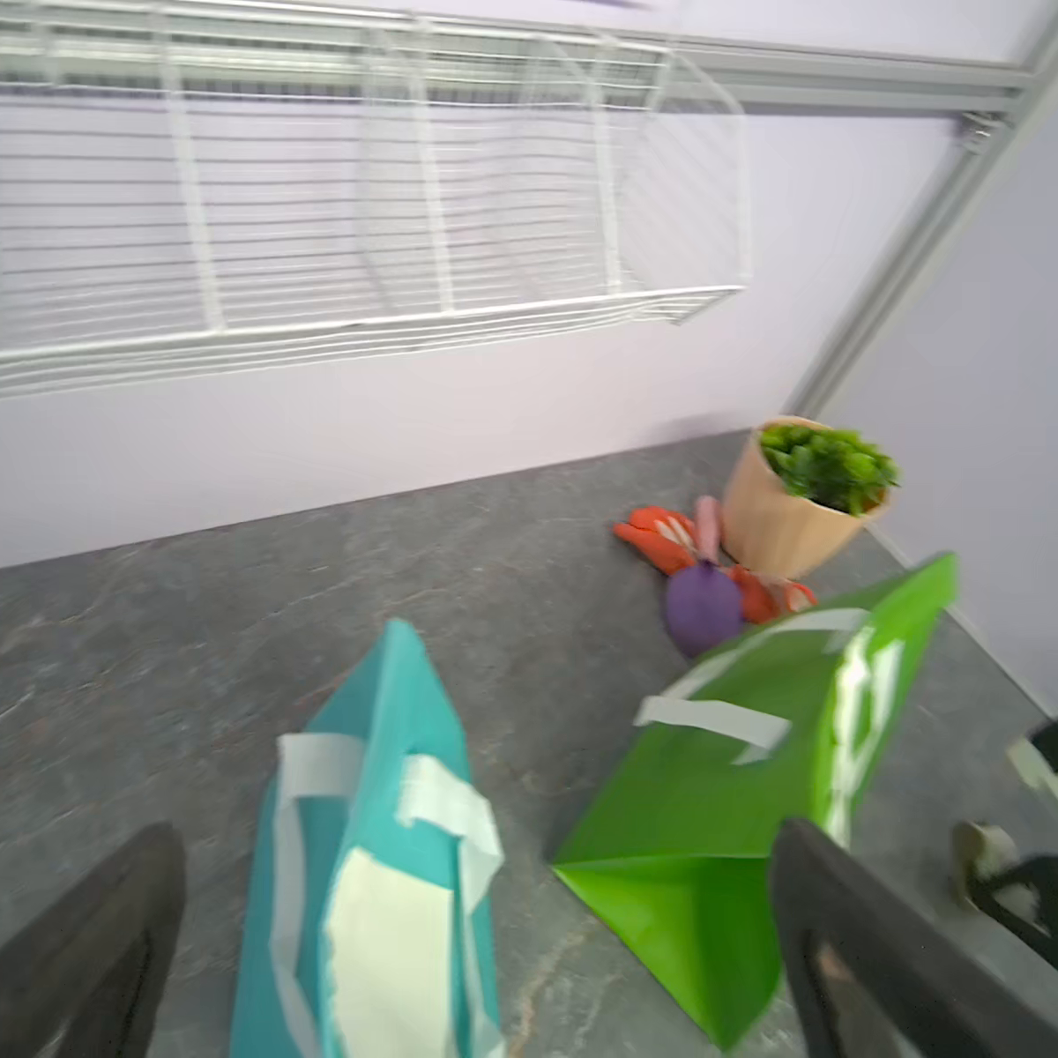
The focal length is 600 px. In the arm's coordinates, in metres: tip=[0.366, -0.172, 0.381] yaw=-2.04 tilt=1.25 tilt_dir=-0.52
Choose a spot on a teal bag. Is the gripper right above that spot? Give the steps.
Teal bag: pixel (368, 942)
Going straight down, the gripper lands at: (383, 1030)
Error right in the image: about -0.009 m
Error up in the image: about 0.025 m
Image right, in the arm's axes = (cos(yaw), sin(yaw)) = (cos(-2.04), sin(-2.04)) = (-0.452, -0.892)
Image up, in the arm's axes = (-sin(yaw), cos(yaw)) = (0.892, -0.452)
Move = error right * image right + error up * image up = -0.009 * (-0.452, -0.892) + 0.025 * (0.892, -0.452) = (0.026, -0.003) m
New position = tip + move = (0.366, -0.172) + (0.026, -0.003) = (0.392, -0.175) m
Distance to move = sqrt(0.026^2 + (-0.003)^2) = 0.026 m
Lined up (within 0.02 m)? 0.026 >= 0.02, so no
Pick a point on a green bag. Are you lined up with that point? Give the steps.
Green bag: pixel (763, 736)
Going straight down, the gripper lands at: (383, 1030)
Error right in the image: about 0.190 m
Error up in the image: about 0.114 m
Image right, in the arm's axes = (cos(yaw), sin(yaw)) = (cos(-2.04), sin(-2.04)) = (-0.452, -0.892)
Image up, in the arm's axes = (-sin(yaw), cos(yaw)) = (0.892, -0.452)
Move = error right * image right + error up * image up = 0.190 * (-0.452, -0.892) + 0.114 * (0.892, -0.452) = (0.016, -0.221) m
New position = tip + move = (0.366, -0.172) + (0.016, -0.221) = (0.382, -0.393) m
Distance to move = sqrt(0.016^2 + (-0.221)^2) = 0.222 m
Lined up (within 0.02 m)? 0.222 >= 0.02, so no
